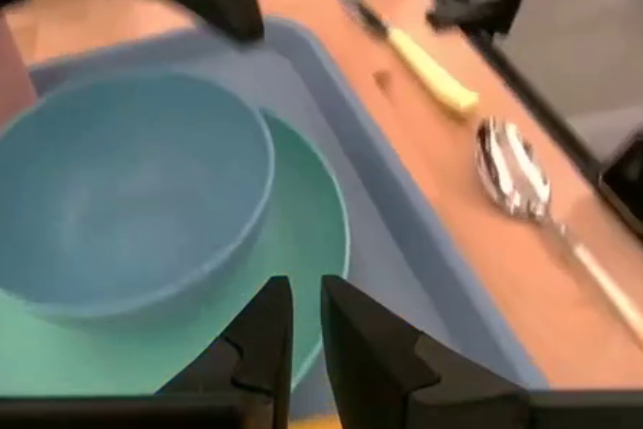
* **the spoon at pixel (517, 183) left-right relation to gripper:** right
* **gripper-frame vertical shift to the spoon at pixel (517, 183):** 0.027 m down
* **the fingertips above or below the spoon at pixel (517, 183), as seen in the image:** below
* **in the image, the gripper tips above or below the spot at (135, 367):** above
